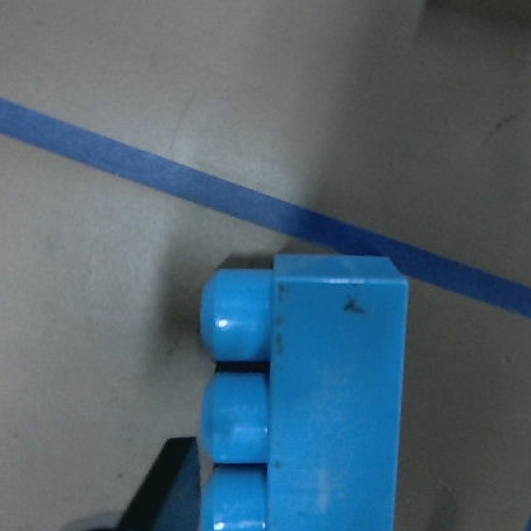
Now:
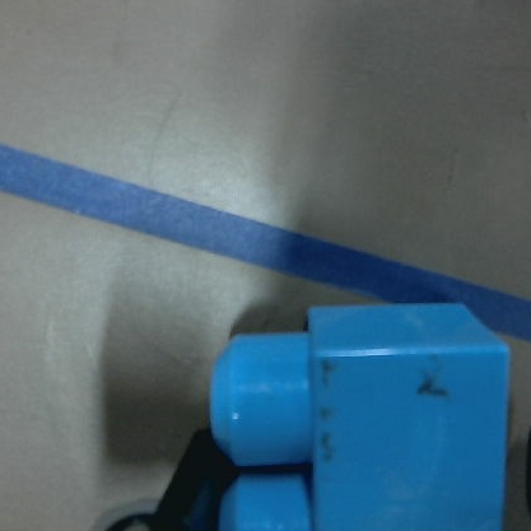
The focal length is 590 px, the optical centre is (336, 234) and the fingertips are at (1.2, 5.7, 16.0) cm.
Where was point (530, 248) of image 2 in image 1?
[447, 219]
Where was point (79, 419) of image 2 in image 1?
[110, 329]
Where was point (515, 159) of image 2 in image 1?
[438, 152]
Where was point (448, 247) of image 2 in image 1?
[389, 216]
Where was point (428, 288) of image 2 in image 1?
[370, 244]
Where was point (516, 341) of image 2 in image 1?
[434, 288]
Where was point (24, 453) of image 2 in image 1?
[67, 352]
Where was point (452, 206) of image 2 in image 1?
[392, 185]
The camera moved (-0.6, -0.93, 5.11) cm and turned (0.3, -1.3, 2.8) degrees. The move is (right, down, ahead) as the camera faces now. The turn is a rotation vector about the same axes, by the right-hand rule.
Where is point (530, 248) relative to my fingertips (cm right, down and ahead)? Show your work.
Match in image 1: (447, 219)
Lens distortion: small
With the camera's turn undone = (447, 219) rotated by (-0.3, 1.3, -2.8) degrees = (460, 216)
Parallax in x = 460 - 530 = -70 px
Pixels from centre = 460 - 336 = 124 px
Depth = (focal length * move right - pixels from centre * move ahead) / parallax = (590 * (-0.6) - 124 * 5.11) / (-70) = (-354 - 633.64) / (-70) = -987.64 / (-70) = 14.1 cm
Right of the camera = (x - centre x) * depth / focal length = (530 - 336) * 14.1 / 590 = 4.6 cm
Down from the camera = (y - centre y) * depth / focal length = (248 - 234) * 14.1 / 590 = 0.3 cm
From the fingertips = (right, down, depth) - fingertips = (4.6, 0.3, 14.1) - (1.2, 5.7, 16.0) = (3.4, -5.4, -1.9) cm
Is that point where the fingertips would close? no
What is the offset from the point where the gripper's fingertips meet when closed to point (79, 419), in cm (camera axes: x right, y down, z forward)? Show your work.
Match in image 1: (110, 329)
Lens distortion: small
With the camera's turn undone = (110, 329) rotated by (-0.3, 1.3, -2.8) degrees = (130, 342)
Parallax in y = 342 - 419 = -77 px
Pixels from centre = 342 - 234 = 108 px
Depth = (focal length * move down - pixels from centre * move ahead) / parallax = (590 * (-0.93) - 108 * 5.11) / (-77) = (-548.7 - 551.88) / (-77) = -1100.58 / (-77) = 14.3 cm
Right of the camera = (x - centre x) * depth / focal length = (79 - 336) * 14.3 / 590 = -6.2 cm
Down from the camera = (y - centre y) * depth / focal length = (419 - 234) * 14.3 / 590 = 4.5 cm
From the fingertips = (right, down, depth) - fingertips = (-6.2, 4.5, 14.3) - (1.2, 5.7, 16.0) = (-7.4, -1.2, -1.7) cm
Is that point where the fingertips would close? no
